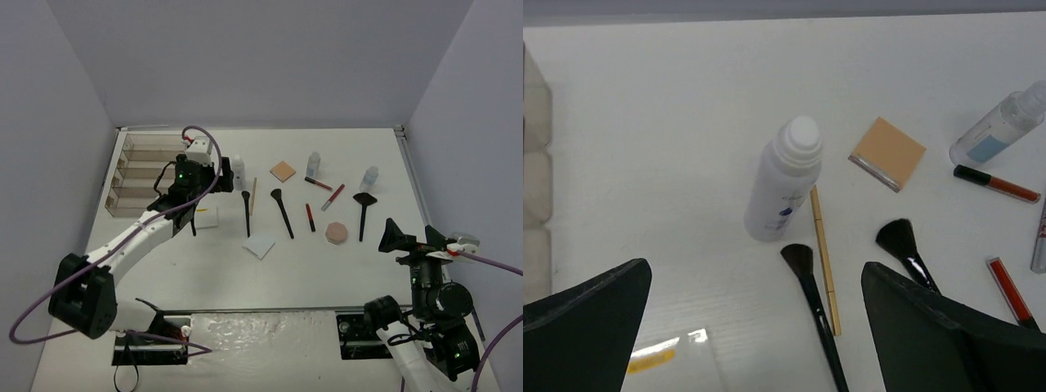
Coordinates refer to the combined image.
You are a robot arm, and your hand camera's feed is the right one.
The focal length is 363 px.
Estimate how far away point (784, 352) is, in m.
0.32
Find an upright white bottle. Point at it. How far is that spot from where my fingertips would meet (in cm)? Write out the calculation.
Where the fingertips would meet: at (755, 268), depth ≈ 14.9 cm
Upright white bottle: at (786, 185), depth ≈ 24.3 cm
Ahead = object depth - fingertip depth = 24.3 - 14.9 = 9.4 cm
Right of the fingertips ≈ 1.8 cm
Down from the fingertips ≈ -4.5 cm
Straight-line distance = sqrt(ahead^2 + right^2 + down^2) = sqrt(9.4^2 + 1.8^2 + (-4.5)^2) = 10.6 cm
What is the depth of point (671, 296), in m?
0.32
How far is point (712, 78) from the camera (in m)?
0.41
